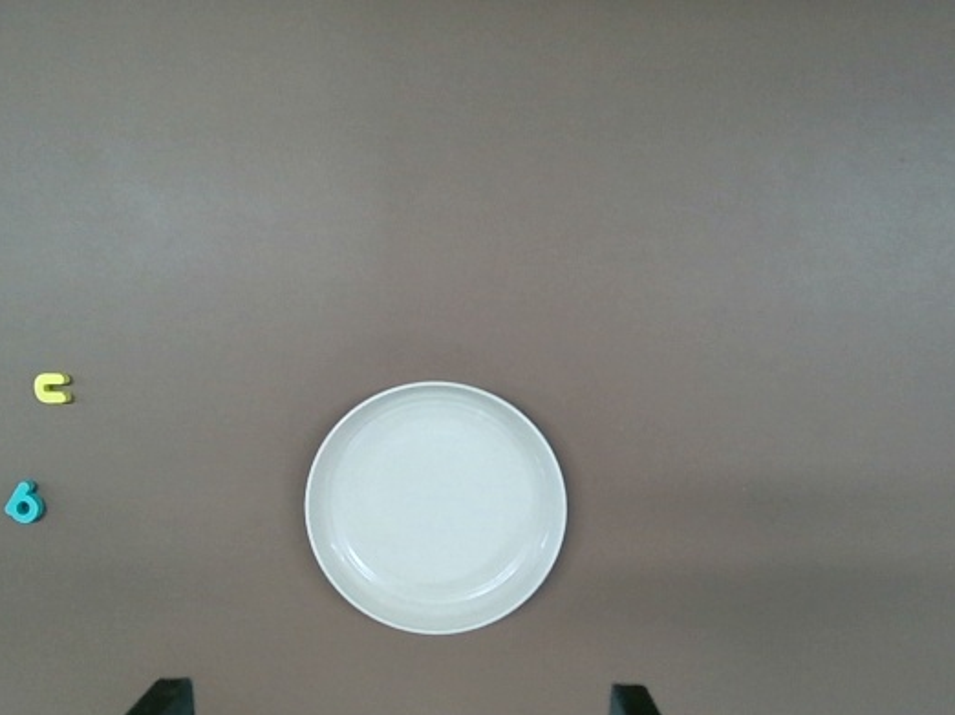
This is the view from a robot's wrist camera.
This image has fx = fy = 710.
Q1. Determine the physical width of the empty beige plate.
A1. The breadth of the empty beige plate is about 0.201 metres.

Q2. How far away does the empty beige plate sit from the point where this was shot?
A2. From the look of it, the empty beige plate is 0.557 metres from the camera.

